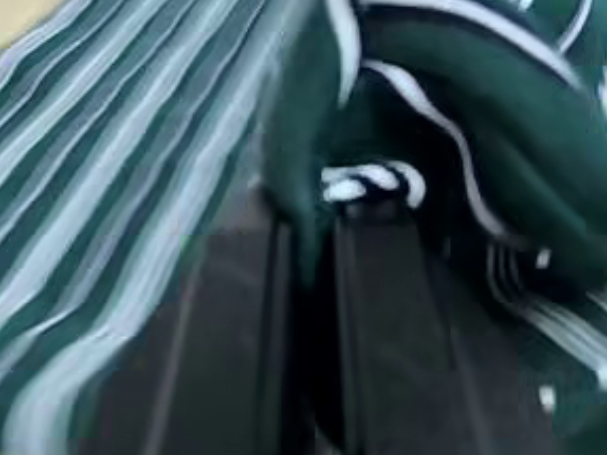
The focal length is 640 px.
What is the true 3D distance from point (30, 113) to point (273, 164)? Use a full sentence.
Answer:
Point (30, 113) and point (273, 164) sit about 0.192 m from each other.
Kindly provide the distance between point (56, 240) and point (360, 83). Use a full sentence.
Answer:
The direct distance between point (56, 240) and point (360, 83) works out to 0.145 m.
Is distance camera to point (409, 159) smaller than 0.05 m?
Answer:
No.
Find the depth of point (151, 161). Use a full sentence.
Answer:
Relative to the camera, point (151, 161) sits at a depth of 0.219 m.
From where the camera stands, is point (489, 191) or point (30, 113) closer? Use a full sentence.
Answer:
In the depth comparison of point (489, 191) and point (30, 113), the closer one is point (489, 191).
